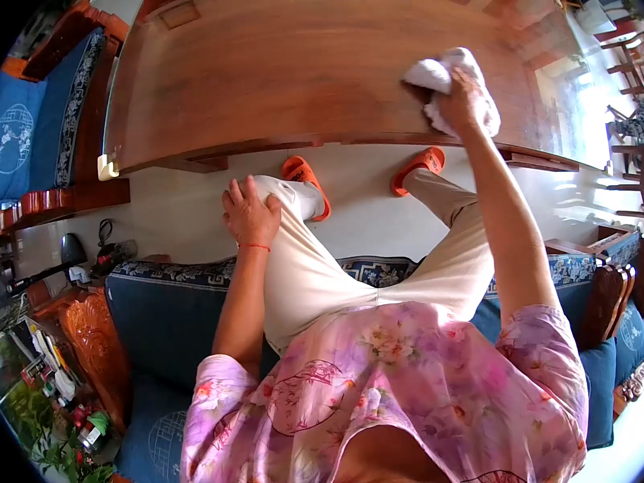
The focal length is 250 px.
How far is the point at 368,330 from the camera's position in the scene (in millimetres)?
303

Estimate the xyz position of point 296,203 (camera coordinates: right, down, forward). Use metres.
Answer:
(-0.056, -0.081, 0.527)

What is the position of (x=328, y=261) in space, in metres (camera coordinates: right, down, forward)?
(0.012, 0.039, 0.484)

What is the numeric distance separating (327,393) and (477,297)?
0.42m

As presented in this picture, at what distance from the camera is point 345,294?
1.502ft

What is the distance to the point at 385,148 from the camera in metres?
0.86

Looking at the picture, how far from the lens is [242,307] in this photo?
366mm

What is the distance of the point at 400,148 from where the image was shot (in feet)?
2.81

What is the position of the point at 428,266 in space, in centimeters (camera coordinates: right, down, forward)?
(22.5, 5.4, 48.8)

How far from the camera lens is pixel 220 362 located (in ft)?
0.85

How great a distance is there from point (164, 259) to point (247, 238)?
822 millimetres

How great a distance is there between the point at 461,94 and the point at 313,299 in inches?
17.46

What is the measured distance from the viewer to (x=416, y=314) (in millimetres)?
302

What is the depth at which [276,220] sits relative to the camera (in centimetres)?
42.6

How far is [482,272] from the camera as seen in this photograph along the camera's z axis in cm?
44.6
